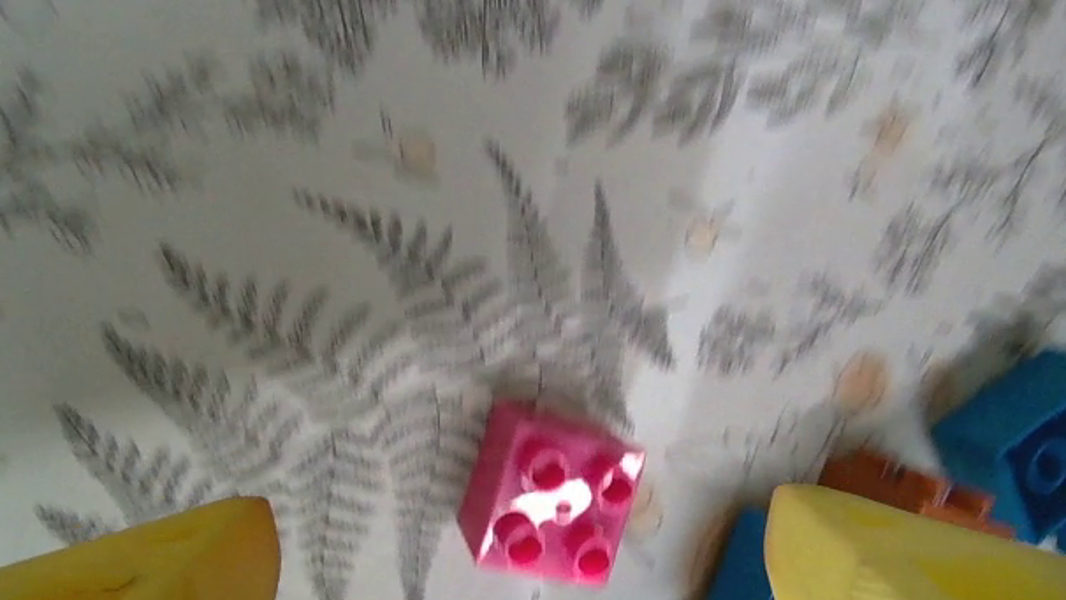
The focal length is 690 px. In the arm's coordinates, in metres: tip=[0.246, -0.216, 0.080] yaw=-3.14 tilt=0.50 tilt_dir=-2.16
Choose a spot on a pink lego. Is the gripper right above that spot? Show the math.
Pink lego: pixel (551, 486)
Where the gripper would land: (436, 413)
Error right in the image ≈ 0.020 m
Error up in the image ≈ -0.011 m
Image right, in the arm's axes = (cos(yaw), sin(yaw)) = (cos(-3.14), sin(-3.14)) = (-1.000, -0.002)
Image up, in the arm's axes = (-sin(yaw), cos(yaw)) = (0.002, -1.000)
Move = error right × image right + error up × image up = 0.020 × (-1.000, -0.002) + (-0.011) × (0.002, -1.000) = (-0.020, 0.011) m
New position = tip + move = (0.246, -0.216) + (-0.020, 0.011) = (0.226, -0.205) m
Length of the move = √((-0.020)² + 0.011²) = 0.023 m
Lined up (within 0.02 m)? 0.023 ≥ 0.02, so no
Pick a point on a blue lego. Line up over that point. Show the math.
Blue lego: pixel (1001, 446)
Where the gripper would land: (436, 413)
Error right in the image ≈ 0.152 m
Error up in the image ≈ -0.018 m
Image right, in the arm's axes = (cos(yaw), sin(yaw)) = (cos(-3.14), sin(-3.14)) = (-1.000, -0.002)
Image up, in the arm's axes = (-sin(yaw), cos(yaw)) = (0.002, -1.000)
Move = error right × image right + error up × image up = 0.152 × (-1.000, -0.002) + (-0.018) × (0.002, -1.000) = (-0.152, 0.018) m
New position = tip + move = (0.246, -0.216) + (-0.152, 0.018) = (0.094, -0.198) m
Length of the move = √((-0.152)² + 0.018²) = 0.153 m
Already lined up (within 0.02 m)? 0.153 ≥ 0.02, so no
